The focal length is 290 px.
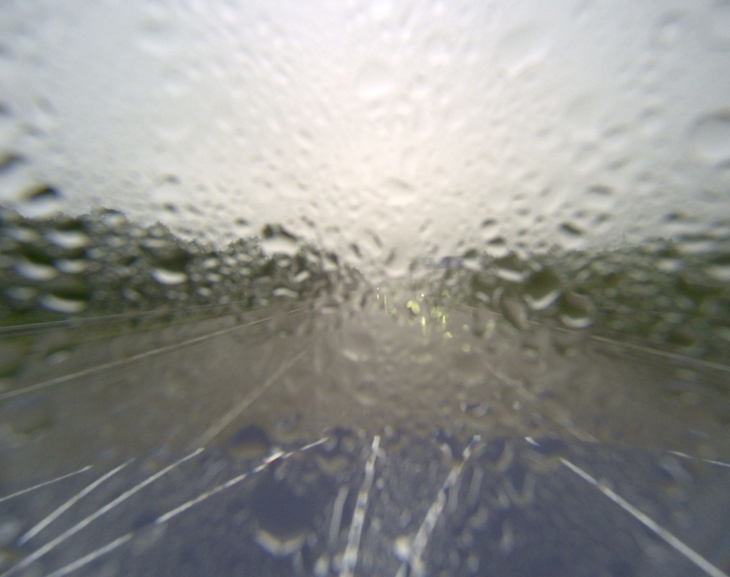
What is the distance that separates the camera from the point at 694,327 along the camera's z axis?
5899 mm

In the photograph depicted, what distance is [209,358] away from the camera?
7.39m

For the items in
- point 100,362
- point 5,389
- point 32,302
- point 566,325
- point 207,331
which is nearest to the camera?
point 5,389

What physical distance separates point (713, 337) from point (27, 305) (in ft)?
169

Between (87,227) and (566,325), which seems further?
(87,227)

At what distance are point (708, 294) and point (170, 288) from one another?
59.2m

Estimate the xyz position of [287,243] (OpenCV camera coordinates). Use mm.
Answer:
(-14279, -8408, 55535)

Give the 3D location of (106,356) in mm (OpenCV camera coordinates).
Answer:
(-6799, 1809, 8117)

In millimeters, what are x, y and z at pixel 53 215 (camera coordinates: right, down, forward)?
(-70589, -16469, 70368)

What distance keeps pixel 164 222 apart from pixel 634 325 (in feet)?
253

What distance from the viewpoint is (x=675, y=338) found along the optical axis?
6.24 m

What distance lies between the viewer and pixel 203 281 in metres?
51.9

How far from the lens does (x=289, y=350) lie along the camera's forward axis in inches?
310

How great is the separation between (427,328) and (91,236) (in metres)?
47.1

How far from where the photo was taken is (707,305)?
595cm

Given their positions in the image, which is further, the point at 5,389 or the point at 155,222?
the point at 155,222

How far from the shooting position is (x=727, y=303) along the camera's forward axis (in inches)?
243

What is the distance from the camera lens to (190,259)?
160ft

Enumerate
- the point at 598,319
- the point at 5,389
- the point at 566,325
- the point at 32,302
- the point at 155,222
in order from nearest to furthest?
the point at 5,389 → the point at 598,319 → the point at 566,325 → the point at 32,302 → the point at 155,222

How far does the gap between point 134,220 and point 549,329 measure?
59.0m

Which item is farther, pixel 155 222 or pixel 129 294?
pixel 155 222

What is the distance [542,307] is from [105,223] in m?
52.1

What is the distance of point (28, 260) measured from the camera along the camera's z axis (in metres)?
27.5
